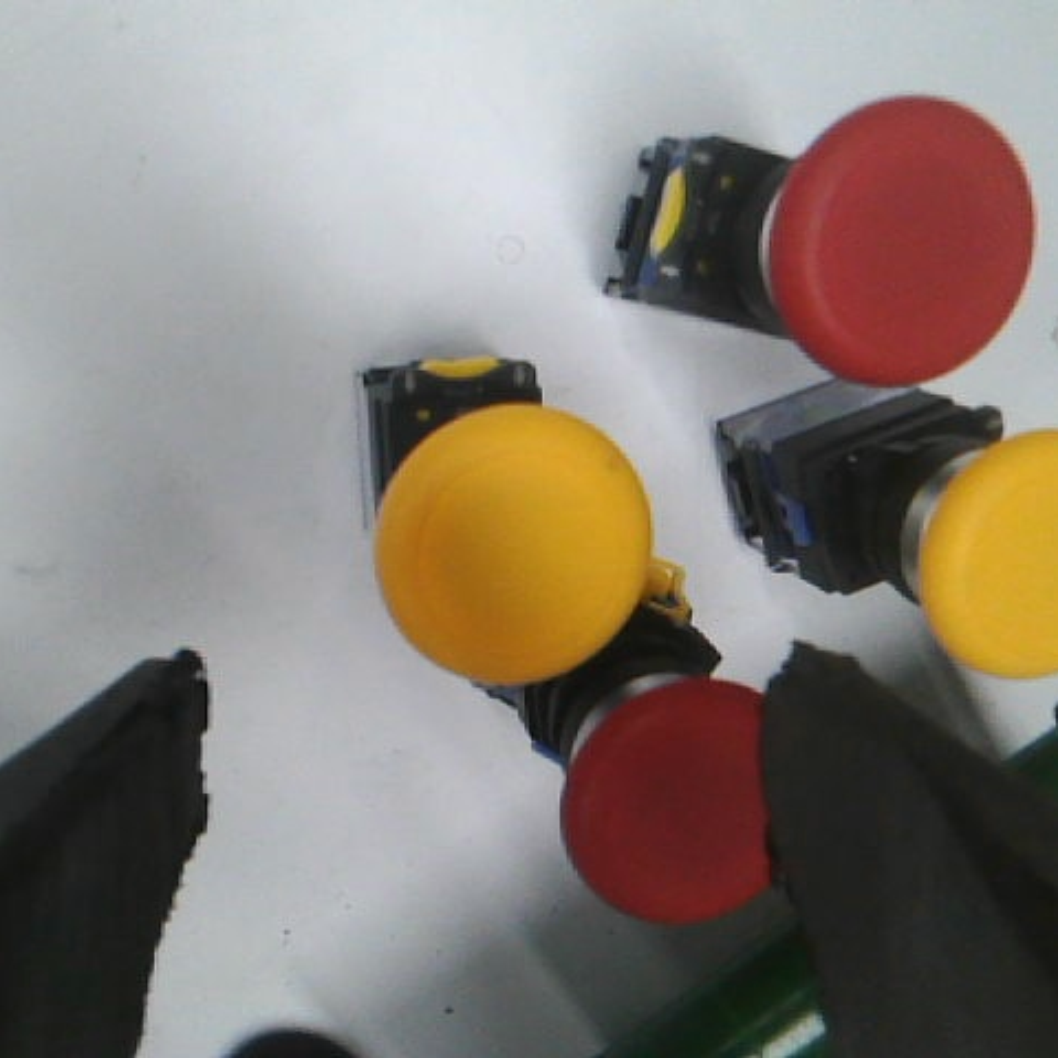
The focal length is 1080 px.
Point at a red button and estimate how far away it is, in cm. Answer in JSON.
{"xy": [902, 219], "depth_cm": 14.4}
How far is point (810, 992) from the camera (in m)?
0.181
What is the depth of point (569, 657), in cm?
14.9
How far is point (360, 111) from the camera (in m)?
0.199
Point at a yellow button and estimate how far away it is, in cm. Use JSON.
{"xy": [1041, 534], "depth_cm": 16.1}
